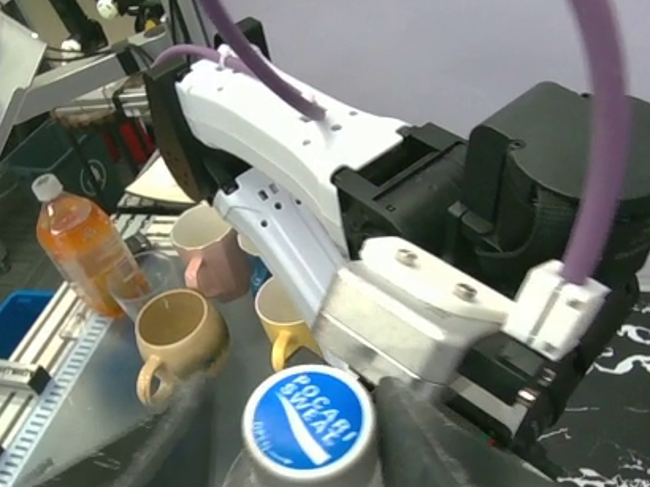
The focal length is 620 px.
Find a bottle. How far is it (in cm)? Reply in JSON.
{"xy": [78, 235], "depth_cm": 75.0}
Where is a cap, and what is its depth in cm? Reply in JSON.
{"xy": [308, 417], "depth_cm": 13.2}
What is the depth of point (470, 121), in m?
0.665
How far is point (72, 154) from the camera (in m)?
2.205
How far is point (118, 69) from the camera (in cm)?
68.0
